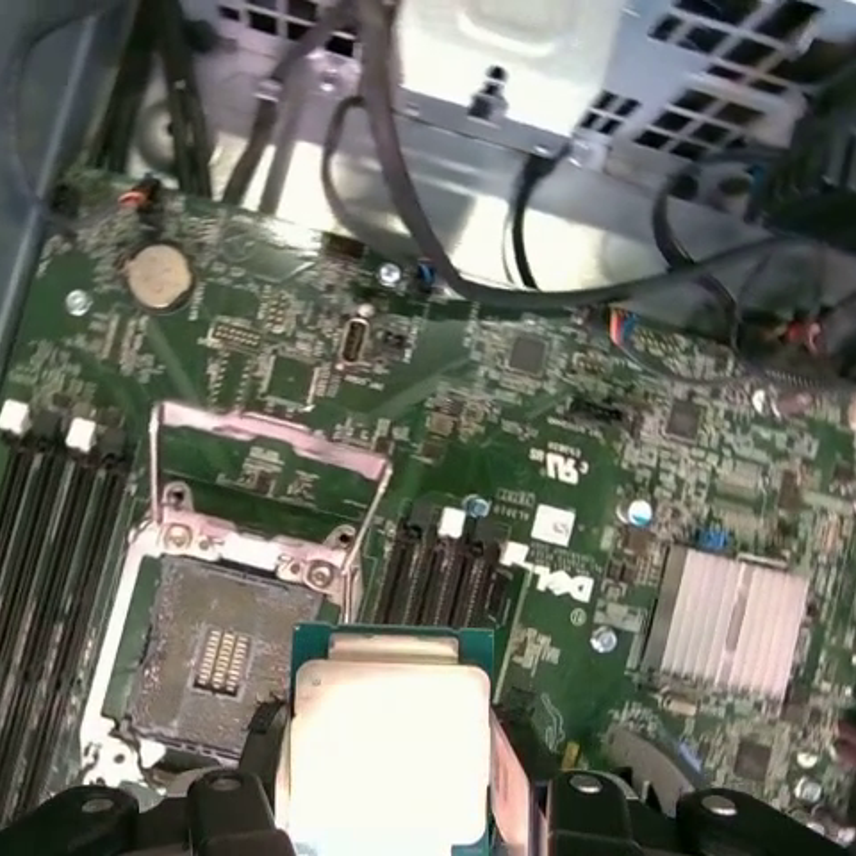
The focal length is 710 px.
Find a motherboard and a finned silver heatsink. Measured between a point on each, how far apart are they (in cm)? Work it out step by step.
Motherboard: at (362, 446), depth: about 23.3 cm
Finned silver heatsink: at (732, 614), depth: about 22.9 cm
Gap in the image plane: about 13.3 cm
Depth gap = 23.3 - 22.9 = 0.4 cm
Total distance = sqrt(gap in the image plane^2 + depth gap^2) = sqrt(13.3^2 + 0.4^2) = 13.3 cm
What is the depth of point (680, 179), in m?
0.259
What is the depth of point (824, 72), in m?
0.190
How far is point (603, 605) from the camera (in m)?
0.237
